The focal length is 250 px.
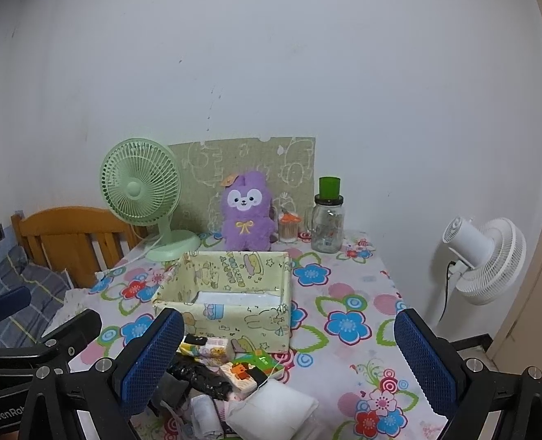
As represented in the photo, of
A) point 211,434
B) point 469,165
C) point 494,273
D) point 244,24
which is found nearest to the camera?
point 211,434

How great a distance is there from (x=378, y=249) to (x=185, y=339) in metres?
0.66

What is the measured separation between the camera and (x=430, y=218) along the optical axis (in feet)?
2.33

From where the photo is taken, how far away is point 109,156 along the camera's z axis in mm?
487

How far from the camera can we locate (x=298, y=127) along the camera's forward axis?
0.66 m

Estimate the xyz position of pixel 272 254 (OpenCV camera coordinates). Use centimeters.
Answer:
(0.3, 6.1, 44.4)

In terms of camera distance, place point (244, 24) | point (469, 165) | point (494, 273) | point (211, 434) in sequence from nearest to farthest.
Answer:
1. point (211, 434)
2. point (494, 273)
3. point (244, 24)
4. point (469, 165)

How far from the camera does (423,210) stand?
0.71m

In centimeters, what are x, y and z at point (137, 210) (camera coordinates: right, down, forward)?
(-31.6, -2.6, 53.7)

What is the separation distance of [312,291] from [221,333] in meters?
0.22

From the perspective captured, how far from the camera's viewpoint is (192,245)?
682 mm

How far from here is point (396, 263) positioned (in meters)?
0.78

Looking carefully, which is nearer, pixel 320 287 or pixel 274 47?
pixel 320 287

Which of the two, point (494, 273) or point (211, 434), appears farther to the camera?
point (494, 273)

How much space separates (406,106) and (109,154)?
0.79m

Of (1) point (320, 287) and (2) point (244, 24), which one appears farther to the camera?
(2) point (244, 24)

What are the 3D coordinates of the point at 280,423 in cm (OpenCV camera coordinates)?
(0.6, 21.7, 20.5)

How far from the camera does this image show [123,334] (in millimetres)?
370

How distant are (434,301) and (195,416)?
968 mm

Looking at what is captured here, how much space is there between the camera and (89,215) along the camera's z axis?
76.2cm

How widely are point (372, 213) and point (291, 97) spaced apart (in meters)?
0.41

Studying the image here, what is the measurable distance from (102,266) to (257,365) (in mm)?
903

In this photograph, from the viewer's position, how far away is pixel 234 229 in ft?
2.08
